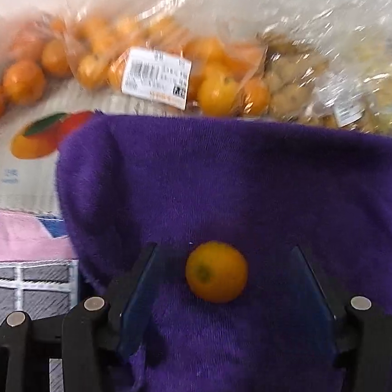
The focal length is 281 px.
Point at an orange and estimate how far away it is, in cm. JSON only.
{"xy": [216, 272], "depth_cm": 14.2}
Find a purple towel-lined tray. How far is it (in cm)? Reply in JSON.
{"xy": [278, 180], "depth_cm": 19.4}
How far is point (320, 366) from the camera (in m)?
0.142
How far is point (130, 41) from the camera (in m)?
0.191
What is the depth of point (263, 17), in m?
0.197
